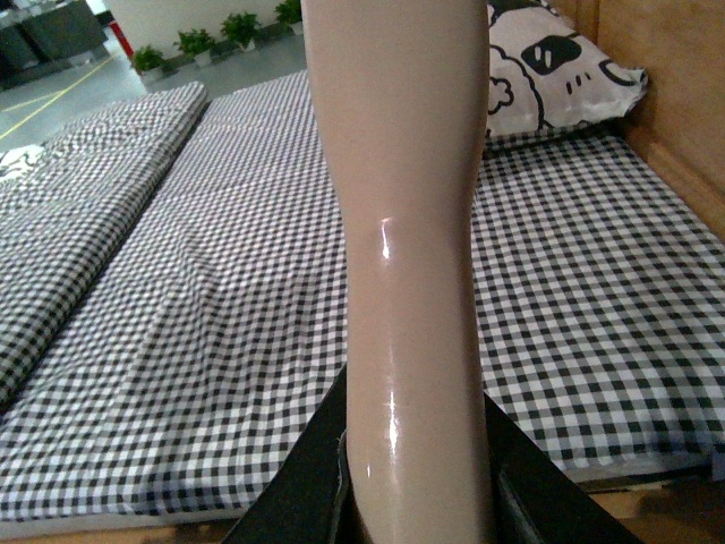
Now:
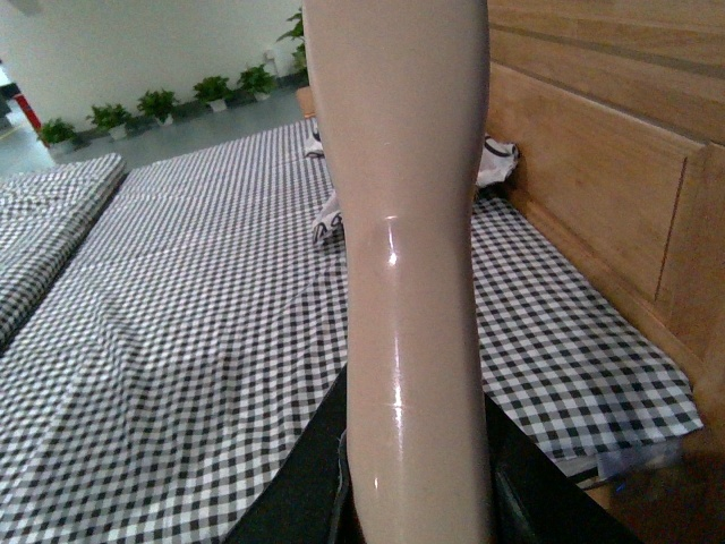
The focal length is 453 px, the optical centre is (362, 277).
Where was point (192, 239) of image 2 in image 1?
[270, 173]
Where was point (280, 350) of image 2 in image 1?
hidden
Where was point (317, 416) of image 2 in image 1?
on the gripper
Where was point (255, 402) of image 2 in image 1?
[327, 350]
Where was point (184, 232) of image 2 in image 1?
[262, 166]
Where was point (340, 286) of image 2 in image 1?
hidden
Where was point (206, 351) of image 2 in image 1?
[280, 293]
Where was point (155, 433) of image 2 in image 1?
[231, 369]
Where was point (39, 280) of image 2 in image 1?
[128, 210]
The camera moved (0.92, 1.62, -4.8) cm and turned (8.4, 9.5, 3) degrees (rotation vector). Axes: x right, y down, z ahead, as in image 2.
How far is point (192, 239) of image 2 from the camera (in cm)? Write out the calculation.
Same point in image 1: (270, 173)
Lens distortion: small
Without the rotation = (270, 173) rotated by (-8.4, -9.5, -3) degrees = (187, 245)
Shift in y = 245 - 239 = 6 px, too small to triangulate
Estimated depth: about 100.5 cm
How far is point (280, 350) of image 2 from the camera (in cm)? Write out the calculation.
Same point in image 1: hidden, so can't triangulate
Estimated depth: about 66.3 cm
